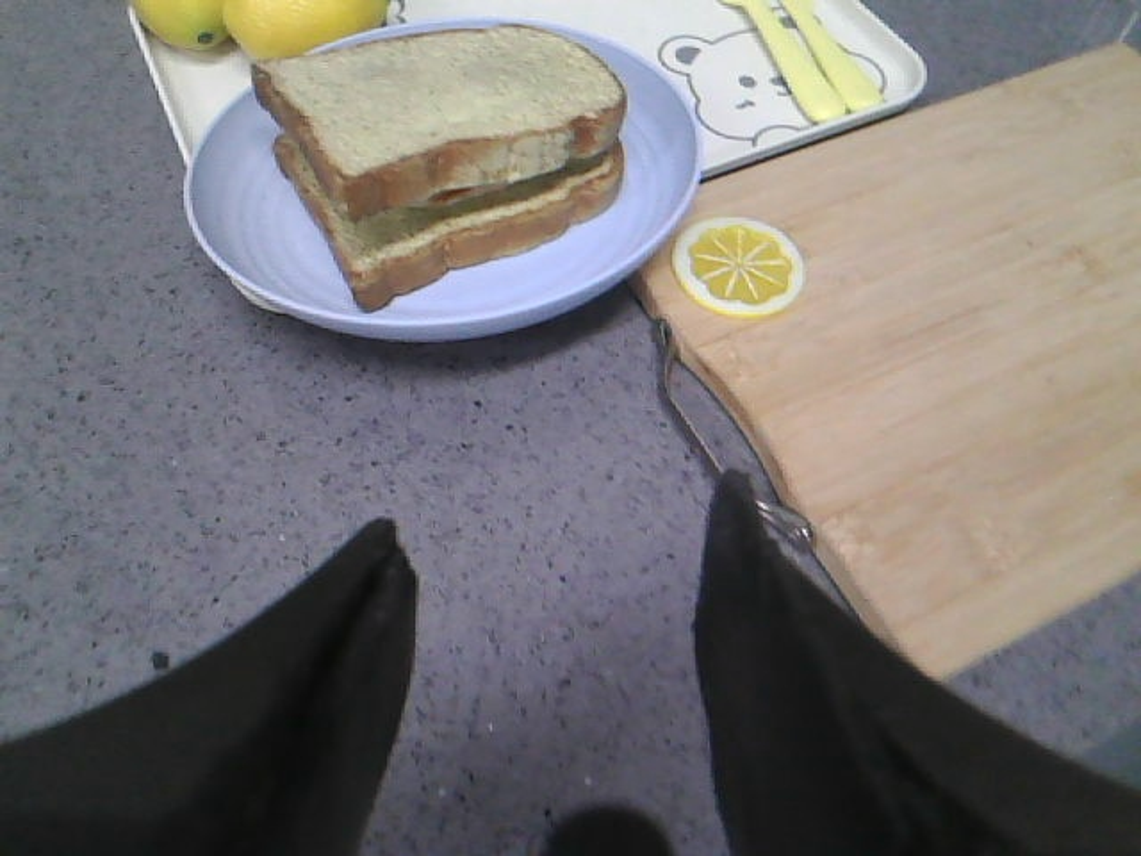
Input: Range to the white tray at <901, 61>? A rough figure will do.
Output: 49 cm
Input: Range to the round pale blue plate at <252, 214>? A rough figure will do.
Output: 40 cm
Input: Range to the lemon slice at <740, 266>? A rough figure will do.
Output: 39 cm
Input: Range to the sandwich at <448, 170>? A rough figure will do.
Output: 34 cm
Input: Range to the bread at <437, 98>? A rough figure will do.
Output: 36 cm
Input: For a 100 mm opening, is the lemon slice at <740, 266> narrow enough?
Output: yes
